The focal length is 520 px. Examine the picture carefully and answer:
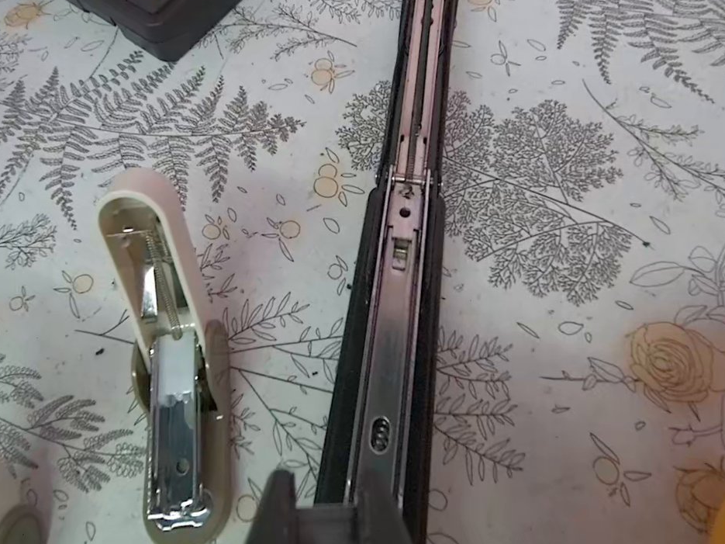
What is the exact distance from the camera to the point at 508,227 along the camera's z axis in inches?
8.50

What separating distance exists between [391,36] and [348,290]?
0.131m

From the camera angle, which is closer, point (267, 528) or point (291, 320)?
point (267, 528)

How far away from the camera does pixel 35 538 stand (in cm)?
17.2

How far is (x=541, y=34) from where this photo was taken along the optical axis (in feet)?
0.831

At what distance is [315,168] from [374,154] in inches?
1.06

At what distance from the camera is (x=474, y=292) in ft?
0.675

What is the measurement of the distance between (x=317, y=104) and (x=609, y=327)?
0.151m

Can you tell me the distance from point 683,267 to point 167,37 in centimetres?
24.5

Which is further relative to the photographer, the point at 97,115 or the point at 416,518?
the point at 97,115

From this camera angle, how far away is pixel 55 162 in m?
0.235

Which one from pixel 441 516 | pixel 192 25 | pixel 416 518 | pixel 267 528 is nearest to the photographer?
pixel 267 528

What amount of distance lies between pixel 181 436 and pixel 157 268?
51 millimetres

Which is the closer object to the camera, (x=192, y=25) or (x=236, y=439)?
(x=236, y=439)

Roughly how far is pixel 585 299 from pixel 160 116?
0.664ft

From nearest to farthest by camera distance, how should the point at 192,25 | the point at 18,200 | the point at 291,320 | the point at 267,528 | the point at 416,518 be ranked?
the point at 267,528 → the point at 416,518 → the point at 291,320 → the point at 18,200 → the point at 192,25

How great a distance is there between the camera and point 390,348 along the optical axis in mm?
171

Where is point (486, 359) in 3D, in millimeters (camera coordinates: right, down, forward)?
(44, 28, 197)

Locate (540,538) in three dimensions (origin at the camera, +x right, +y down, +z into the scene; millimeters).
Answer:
(54, 75, 176)

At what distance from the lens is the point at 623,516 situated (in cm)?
17.8

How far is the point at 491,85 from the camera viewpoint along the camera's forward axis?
9.54 inches

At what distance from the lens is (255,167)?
0.755 feet

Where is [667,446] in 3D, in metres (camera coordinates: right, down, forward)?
(0.099, 0.052, 0.185)
